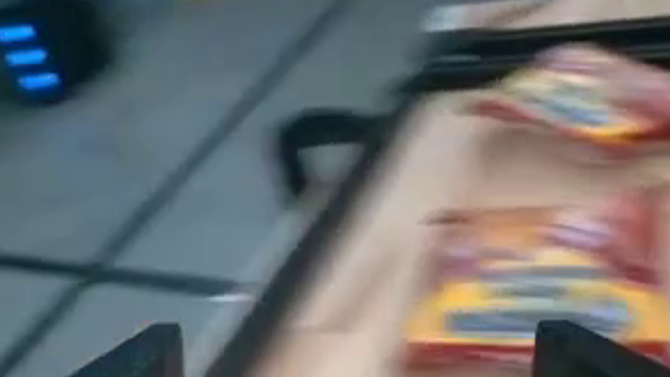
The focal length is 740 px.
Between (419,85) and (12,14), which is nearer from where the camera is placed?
(419,85)

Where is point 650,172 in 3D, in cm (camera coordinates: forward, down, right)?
(49.2, -1.0, 20.5)

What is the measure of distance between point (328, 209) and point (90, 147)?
2.681m

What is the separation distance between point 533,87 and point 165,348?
48.2 cm

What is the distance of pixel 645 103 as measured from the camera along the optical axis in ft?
1.628

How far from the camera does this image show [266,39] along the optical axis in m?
3.429

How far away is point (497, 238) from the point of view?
407 mm

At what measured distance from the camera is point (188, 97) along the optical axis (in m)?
3.141

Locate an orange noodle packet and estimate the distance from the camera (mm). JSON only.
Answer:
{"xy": [549, 275], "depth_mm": 373}

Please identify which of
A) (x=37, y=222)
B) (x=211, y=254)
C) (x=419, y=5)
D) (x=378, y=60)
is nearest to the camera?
(x=211, y=254)

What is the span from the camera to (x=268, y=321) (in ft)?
1.493

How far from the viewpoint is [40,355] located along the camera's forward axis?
6.440 feet

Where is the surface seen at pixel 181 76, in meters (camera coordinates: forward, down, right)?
(3.371, -0.508, -0.701)

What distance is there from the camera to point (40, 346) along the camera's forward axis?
199.4 cm

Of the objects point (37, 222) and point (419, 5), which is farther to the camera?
point (419, 5)

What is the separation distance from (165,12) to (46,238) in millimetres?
2120

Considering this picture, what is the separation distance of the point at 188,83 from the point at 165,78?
199 mm

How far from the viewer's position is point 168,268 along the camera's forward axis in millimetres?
2121
